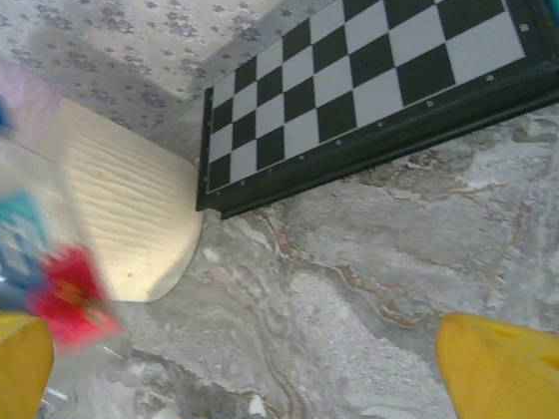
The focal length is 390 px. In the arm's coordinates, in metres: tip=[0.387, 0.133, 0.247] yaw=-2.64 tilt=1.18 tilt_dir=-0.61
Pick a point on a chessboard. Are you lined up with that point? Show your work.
Chessboard: pixel (389, 73)
Where the gripper would land if lowered vertically: (525, 379)
Error right in the image ≈ -0.008 m
Error up in the image ≈ 0.225 m
Image right, in the arm's axes = (cos(yaw), sin(yaw)) = (cos(-2.64), sin(-2.64)) = (-0.877, -0.481)
Image up, in the arm's axes = (-sin(yaw), cos(yaw)) = (0.481, -0.877)
Move = error right · image right + error up · image up = -0.008 · (-0.877, -0.481) + 0.225 · (0.481, -0.877) = (0.115, -0.193) m
New position = tip + move = (0.387, 0.133) + (0.115, -0.193) = (0.502, -0.060) m
Distance to move = √(0.115² + (-0.193)²) = 0.225 m
Lined up (within 0.02 m)? 0.225 ≥ 0.02, so no
